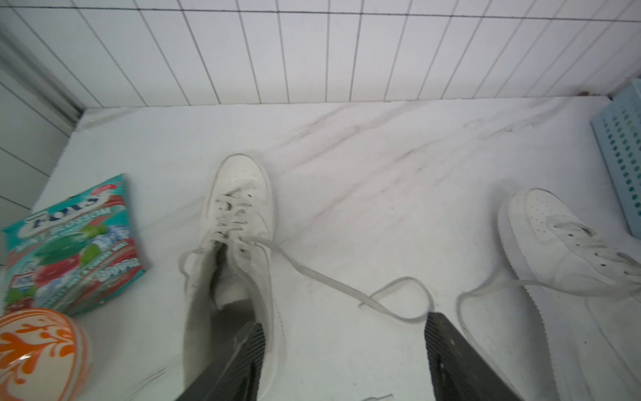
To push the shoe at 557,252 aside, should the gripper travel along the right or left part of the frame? right
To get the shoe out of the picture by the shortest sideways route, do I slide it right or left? right
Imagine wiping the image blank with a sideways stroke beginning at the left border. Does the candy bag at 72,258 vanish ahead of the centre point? yes
